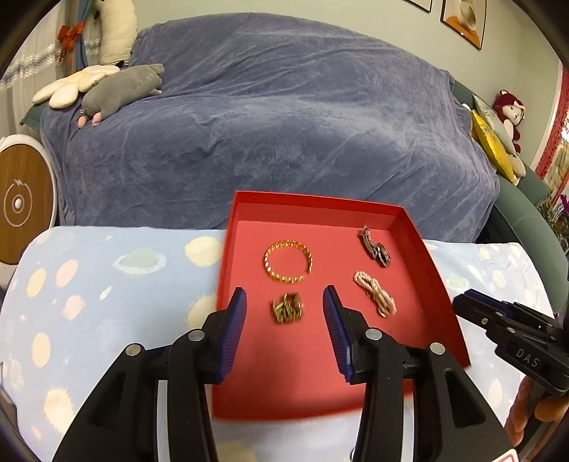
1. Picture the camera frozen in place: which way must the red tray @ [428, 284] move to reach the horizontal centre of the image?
Left.
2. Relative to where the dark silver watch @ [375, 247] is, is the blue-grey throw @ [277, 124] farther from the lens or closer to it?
Farther.
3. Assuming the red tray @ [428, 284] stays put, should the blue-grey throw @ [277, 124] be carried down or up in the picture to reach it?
Down.
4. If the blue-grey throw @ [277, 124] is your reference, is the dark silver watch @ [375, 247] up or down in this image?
Down.
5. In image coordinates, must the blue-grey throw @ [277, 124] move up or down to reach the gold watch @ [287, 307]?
Down.
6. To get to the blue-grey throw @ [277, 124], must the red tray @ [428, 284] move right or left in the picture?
Left.
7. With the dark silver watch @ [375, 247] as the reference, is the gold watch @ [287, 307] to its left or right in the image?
Left.
